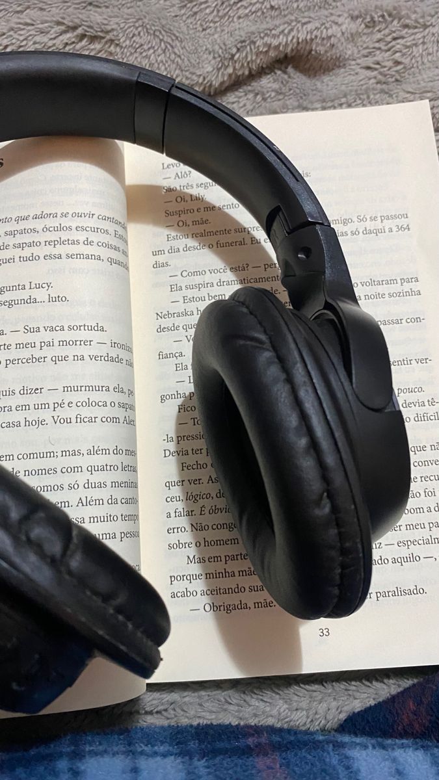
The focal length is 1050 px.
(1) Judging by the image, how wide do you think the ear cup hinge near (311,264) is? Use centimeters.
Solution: approx. 2.1 cm
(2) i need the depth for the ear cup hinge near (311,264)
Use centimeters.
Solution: approx. 32.8 cm
